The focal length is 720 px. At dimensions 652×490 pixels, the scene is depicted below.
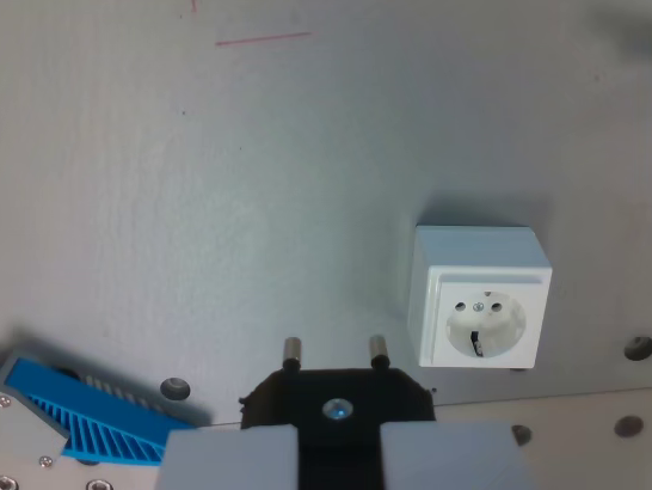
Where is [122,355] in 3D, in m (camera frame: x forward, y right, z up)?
(0.430, -0.121, -0.066)

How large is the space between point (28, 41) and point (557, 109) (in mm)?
262

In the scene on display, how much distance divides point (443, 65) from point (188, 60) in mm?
125

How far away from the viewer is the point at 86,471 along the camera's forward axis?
1.540ft

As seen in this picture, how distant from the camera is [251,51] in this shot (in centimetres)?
35.3

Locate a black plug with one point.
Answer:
(337, 403)

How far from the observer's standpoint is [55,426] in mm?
406

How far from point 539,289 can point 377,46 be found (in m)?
0.14

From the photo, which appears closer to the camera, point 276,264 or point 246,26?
point 246,26

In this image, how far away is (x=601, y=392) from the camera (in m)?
0.45

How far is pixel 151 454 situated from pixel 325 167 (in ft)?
0.65

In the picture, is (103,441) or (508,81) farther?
(103,441)

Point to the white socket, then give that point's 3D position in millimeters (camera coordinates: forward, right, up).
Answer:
[480, 298], at (377, 81, -28)

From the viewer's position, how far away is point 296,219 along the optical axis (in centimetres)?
39.2

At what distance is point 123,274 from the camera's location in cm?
40.6

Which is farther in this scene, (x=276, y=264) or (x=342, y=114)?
(x=276, y=264)

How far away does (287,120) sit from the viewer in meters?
0.37

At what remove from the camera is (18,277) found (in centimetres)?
40.6

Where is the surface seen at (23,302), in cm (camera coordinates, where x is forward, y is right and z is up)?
(41.3, -17.2, -3.3)
